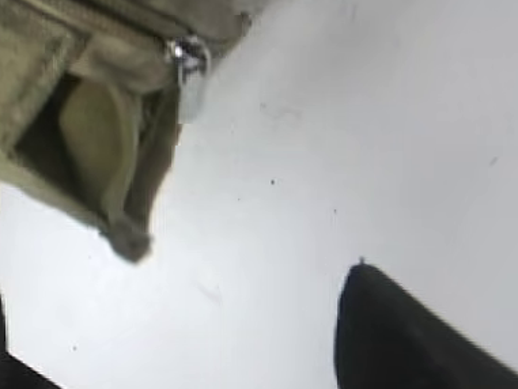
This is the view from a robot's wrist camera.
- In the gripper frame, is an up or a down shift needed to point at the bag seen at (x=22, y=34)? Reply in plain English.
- To aim directly at the bag seen at (x=22, y=34), the end effector must shift, in its own frame, up.
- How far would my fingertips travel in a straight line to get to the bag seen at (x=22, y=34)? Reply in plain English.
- The distance separating the bag seen at (x=22, y=34) from the fingertips is 7.1 cm.
